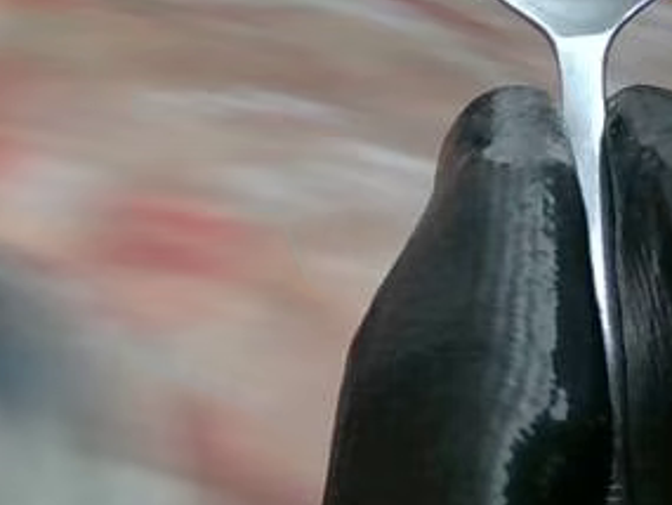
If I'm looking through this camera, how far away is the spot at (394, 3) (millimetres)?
The depth is 499 millimetres.
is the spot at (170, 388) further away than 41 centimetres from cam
No.
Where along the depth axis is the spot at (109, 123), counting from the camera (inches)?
The depth is 13.4 inches.
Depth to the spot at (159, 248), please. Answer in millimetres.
Looks like 275 millimetres.
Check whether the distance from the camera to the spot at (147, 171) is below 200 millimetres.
No.
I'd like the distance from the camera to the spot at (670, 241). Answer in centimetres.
About 6.8 centimetres.
